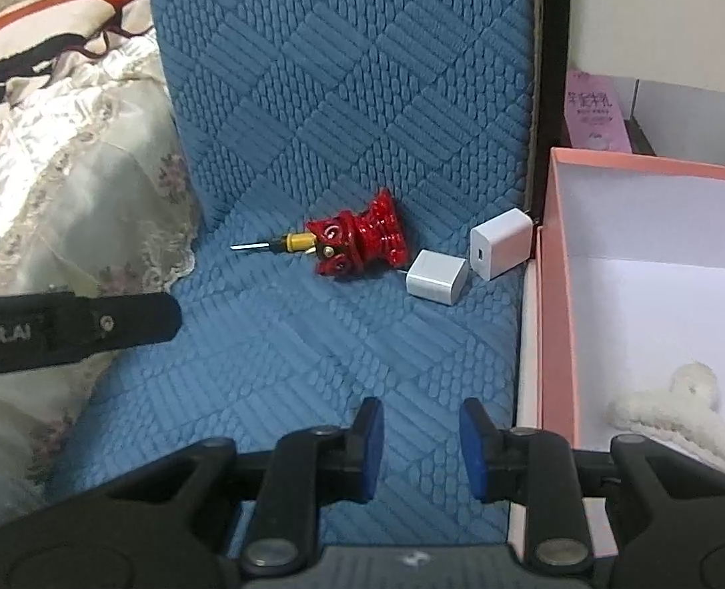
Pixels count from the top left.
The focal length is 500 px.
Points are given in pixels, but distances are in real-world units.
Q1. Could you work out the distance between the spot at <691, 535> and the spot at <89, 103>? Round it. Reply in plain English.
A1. From the spot at <691, 535> to the spot at <89, 103> it is 26 in.

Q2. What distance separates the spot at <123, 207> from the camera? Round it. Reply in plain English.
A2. The spot at <123, 207> is at a depth of 19 in.

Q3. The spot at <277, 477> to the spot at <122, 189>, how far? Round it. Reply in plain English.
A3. The distance from the spot at <277, 477> to the spot at <122, 189> is 19 in.

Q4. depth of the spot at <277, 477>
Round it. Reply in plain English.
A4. The spot at <277, 477> appears at a camera distance of 3 in.

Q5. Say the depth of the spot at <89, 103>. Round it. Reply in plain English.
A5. The camera's distance to the spot at <89, 103> comes out to 20 in.

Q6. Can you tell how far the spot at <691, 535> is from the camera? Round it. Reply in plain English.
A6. The range from the camera to the spot at <691, 535> is 2 in.

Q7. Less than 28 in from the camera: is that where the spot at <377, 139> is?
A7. yes

